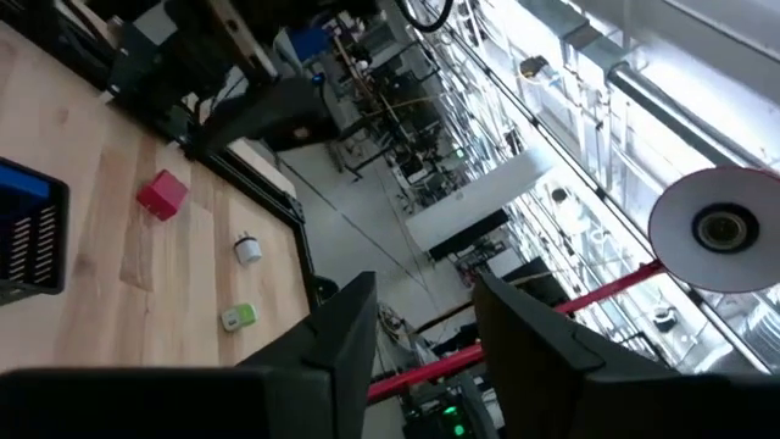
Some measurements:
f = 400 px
gripper lateral delta to the basket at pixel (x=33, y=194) (inches; positive means right):
-11.3
the basket depth along approach from the fingertips (inches):
7.7
